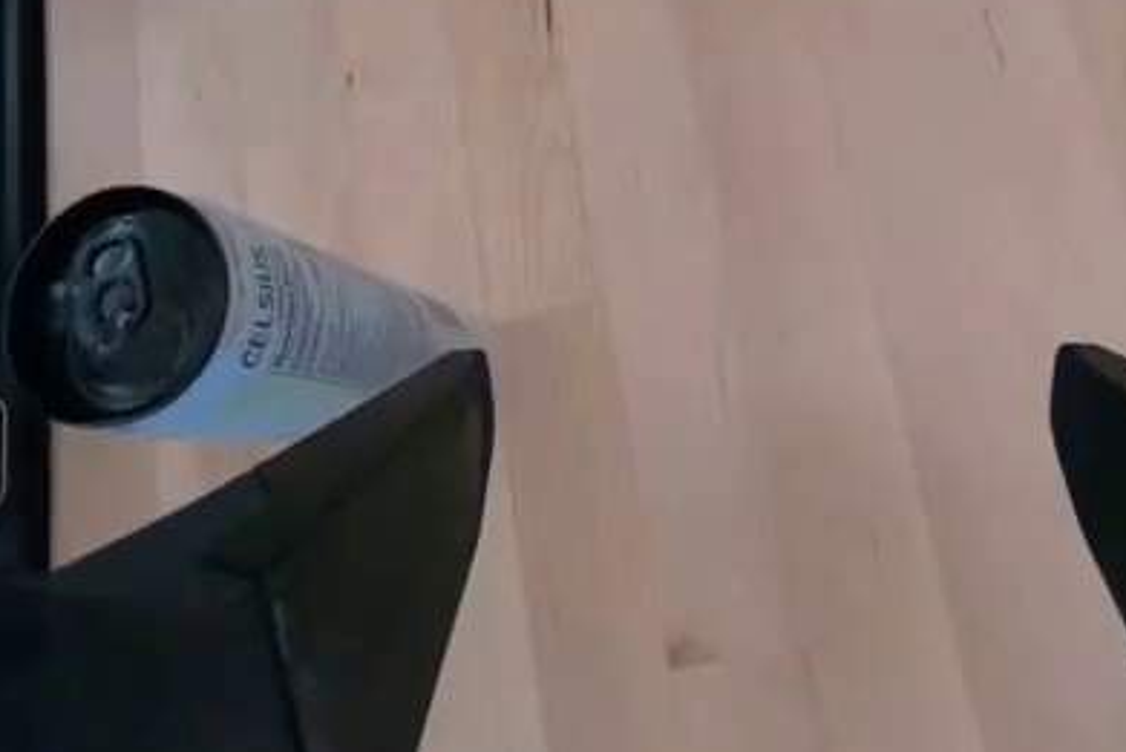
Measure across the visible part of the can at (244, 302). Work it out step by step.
True span ≈ 5.1 cm
Endpoints: (222, 438), (258, 222)
Span in pixels = √((258 - 222)² + (438 - 222)²) = 219 px
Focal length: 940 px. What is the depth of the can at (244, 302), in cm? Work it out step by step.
Distance = focal length × true span / span in pixels = 940 × 5.1 / 219 = 21.9 cm
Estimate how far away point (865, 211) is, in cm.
34.0
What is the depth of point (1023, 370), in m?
0.320
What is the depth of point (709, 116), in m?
0.358
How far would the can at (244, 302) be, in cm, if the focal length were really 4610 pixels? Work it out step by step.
Distance = focal length × true span / span in pixels = 4610 × 5.1 / 219 = 107.4 cm
